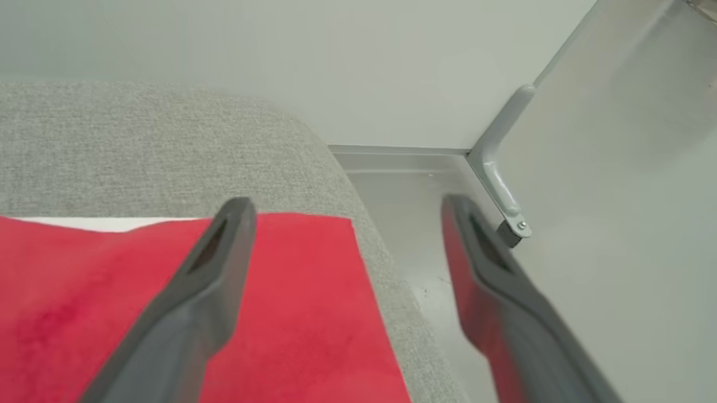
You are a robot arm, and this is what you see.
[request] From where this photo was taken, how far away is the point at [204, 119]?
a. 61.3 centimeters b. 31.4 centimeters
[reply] b. 31.4 centimeters
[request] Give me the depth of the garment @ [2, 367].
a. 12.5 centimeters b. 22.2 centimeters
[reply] a. 12.5 centimeters
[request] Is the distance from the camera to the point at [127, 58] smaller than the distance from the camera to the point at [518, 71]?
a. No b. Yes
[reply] b. Yes
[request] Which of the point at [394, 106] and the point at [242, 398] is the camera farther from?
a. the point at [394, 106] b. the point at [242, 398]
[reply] a. the point at [394, 106]
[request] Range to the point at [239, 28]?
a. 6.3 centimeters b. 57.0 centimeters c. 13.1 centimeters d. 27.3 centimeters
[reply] b. 57.0 centimeters
